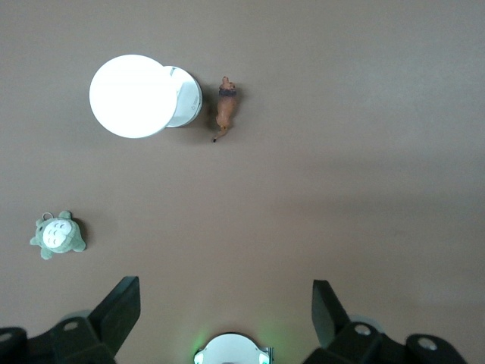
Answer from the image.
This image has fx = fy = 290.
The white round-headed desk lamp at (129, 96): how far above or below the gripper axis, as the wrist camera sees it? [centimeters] up by 16.1 cm
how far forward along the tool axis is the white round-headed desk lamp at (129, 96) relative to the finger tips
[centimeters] 24.7 cm
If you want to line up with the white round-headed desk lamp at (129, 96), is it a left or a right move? left
